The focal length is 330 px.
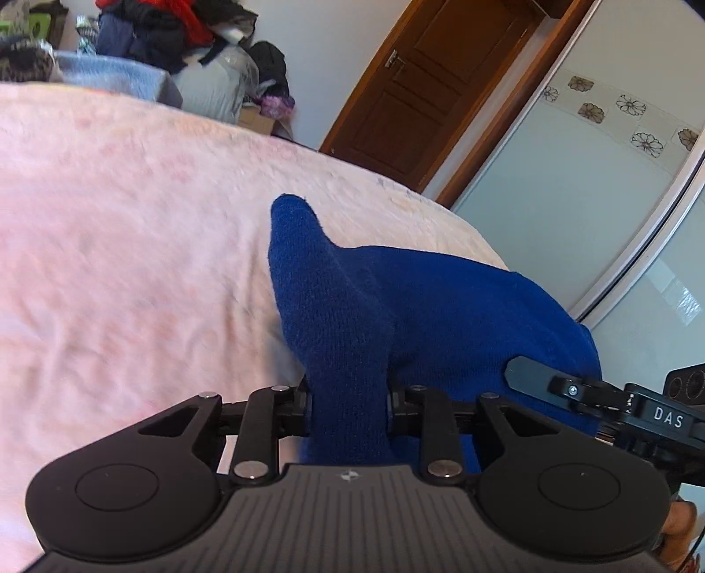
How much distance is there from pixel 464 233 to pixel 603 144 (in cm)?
65.1

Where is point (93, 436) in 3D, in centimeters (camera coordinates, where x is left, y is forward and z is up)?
(13.4, 12.0, -7.5)

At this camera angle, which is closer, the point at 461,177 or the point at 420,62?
the point at 461,177

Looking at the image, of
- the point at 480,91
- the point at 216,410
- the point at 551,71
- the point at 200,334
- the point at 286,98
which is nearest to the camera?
the point at 216,410

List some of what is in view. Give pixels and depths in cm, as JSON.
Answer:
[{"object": "dark blue knit garment", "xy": [353, 299], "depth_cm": 14.2}, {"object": "brown wooden door", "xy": [423, 92], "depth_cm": 199.8}, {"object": "sliding wardrobe panel", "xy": [573, 185], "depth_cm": 83.4}, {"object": "pink bedspread", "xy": [124, 229], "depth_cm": 22.6}]

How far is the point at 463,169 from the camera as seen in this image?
4.281ft

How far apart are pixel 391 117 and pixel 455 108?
0.513m

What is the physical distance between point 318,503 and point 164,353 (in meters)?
0.171

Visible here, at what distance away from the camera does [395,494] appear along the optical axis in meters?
0.053

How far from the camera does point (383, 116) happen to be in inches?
82.26

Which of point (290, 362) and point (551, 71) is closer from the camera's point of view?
point (290, 362)

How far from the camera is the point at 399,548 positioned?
0.040 metres

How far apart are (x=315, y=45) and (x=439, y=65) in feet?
2.844

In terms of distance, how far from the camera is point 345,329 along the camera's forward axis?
0.439 feet

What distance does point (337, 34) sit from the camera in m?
1.648

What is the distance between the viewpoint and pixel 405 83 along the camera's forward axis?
193.2 cm

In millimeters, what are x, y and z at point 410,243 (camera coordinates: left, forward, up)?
(-93, 491, 74)

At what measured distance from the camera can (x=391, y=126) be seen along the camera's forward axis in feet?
7.081
